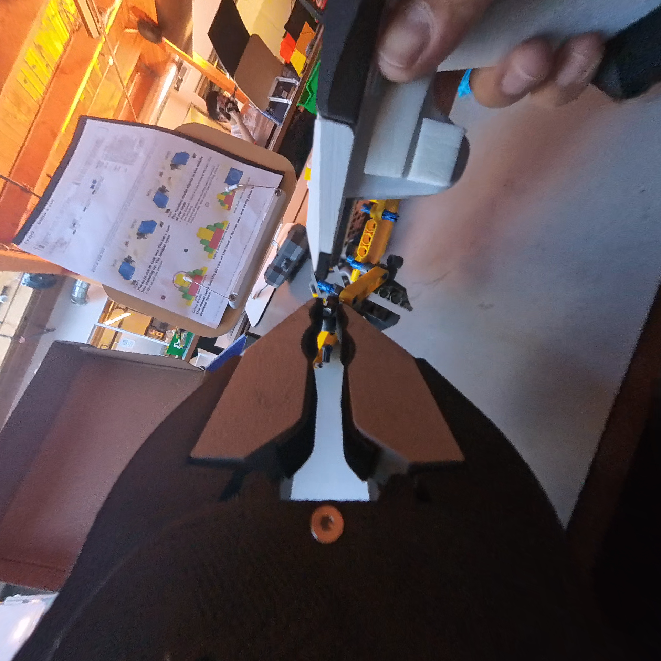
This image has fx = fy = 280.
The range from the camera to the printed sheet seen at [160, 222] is 46.6 centimetres.
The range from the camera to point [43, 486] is 43.1 centimetres.
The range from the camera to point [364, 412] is 7.5 centimetres.
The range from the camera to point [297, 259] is 43.9 centimetres.
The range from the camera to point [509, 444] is 6.7 centimetres.
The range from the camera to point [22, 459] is 43.2 centimetres.
